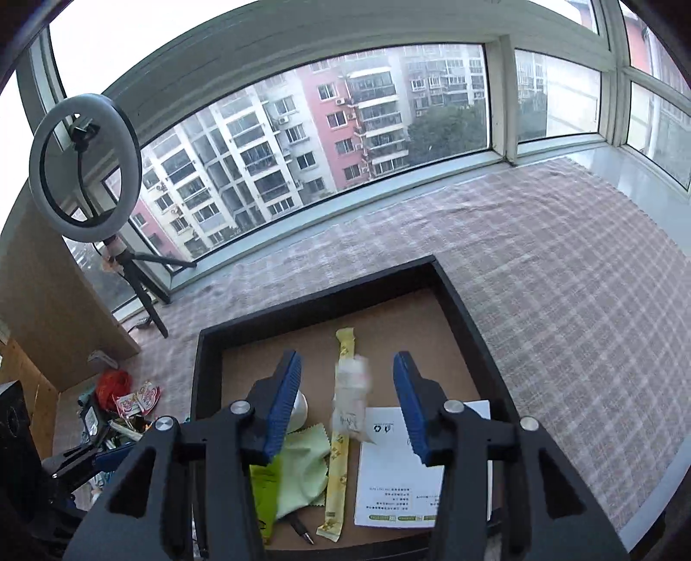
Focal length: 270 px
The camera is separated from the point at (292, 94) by 14.4 in.
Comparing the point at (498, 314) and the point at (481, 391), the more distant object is the point at (498, 314).
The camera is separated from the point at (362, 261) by 16.5 in.
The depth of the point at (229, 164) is 16.6 in.
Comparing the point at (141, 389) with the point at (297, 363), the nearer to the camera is the point at (297, 363).
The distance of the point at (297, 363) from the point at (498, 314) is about 11.1 in.
